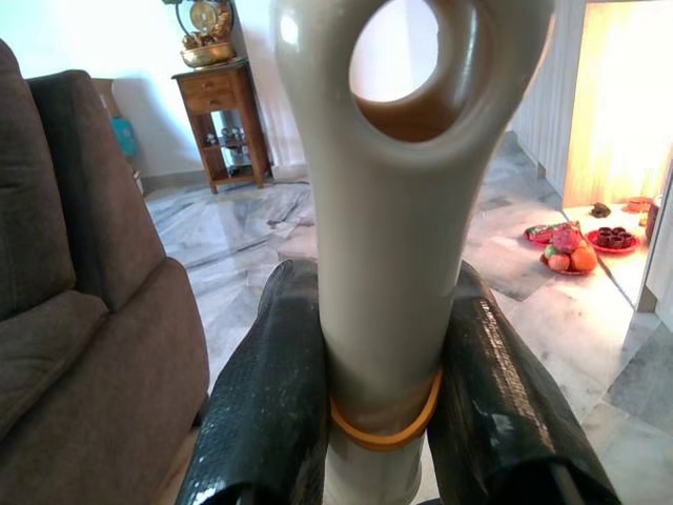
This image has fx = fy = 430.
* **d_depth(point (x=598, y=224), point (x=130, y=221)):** 748 millimetres
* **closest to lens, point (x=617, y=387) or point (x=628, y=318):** point (x=617, y=387)
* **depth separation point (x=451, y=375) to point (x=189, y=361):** 854 millimetres
